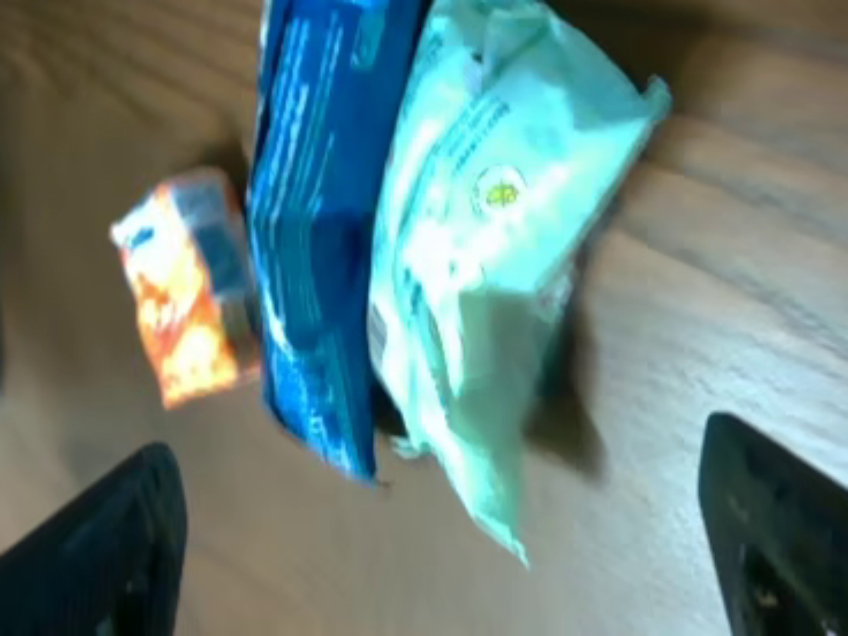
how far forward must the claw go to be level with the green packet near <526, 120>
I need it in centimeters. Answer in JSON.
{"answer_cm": 6.3}

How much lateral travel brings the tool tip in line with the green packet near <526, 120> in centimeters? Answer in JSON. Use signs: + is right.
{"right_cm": 2.0}

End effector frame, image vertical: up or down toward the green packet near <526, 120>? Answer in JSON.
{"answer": "up"}

